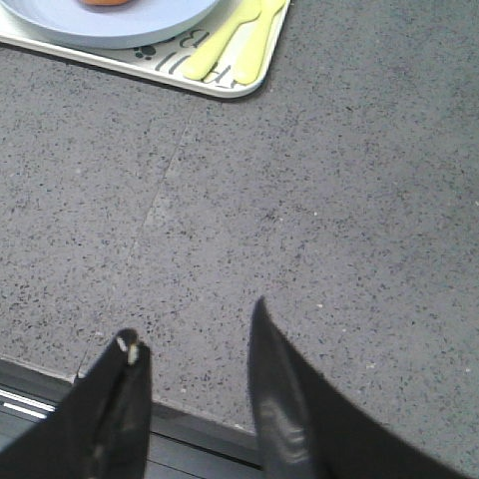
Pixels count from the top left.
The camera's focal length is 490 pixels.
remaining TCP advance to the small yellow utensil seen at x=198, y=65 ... 0.34 metres
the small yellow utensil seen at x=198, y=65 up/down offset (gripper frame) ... 0.05 metres up
